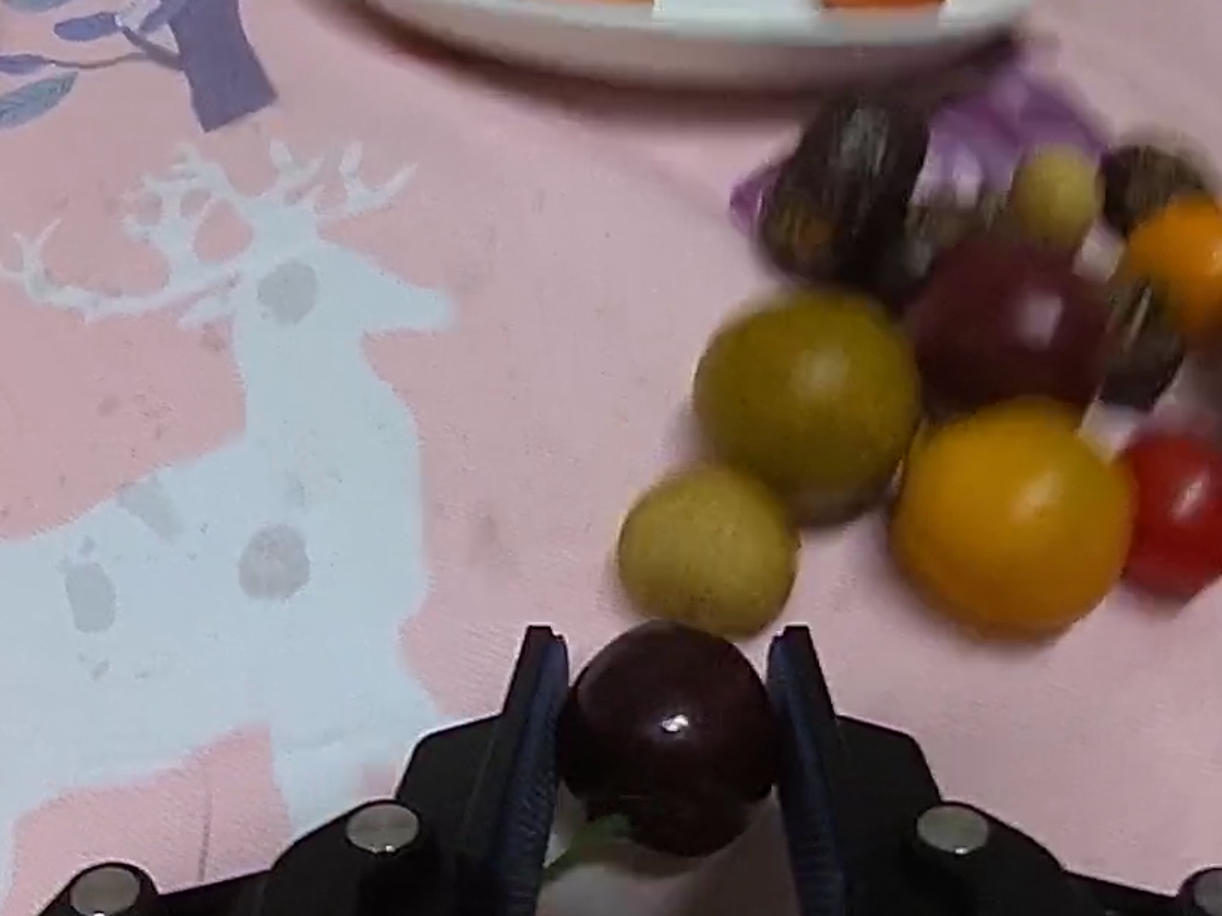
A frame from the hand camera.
Tell me the width of the small dark plum in the real world.
=> 2.7 cm.
